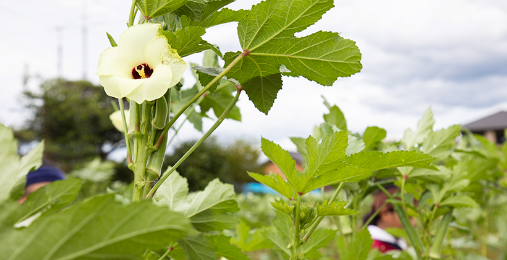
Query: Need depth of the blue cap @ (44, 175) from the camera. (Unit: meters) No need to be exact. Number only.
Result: 2.03
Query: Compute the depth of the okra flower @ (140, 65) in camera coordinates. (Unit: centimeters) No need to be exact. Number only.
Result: 42
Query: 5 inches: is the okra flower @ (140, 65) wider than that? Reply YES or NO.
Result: NO
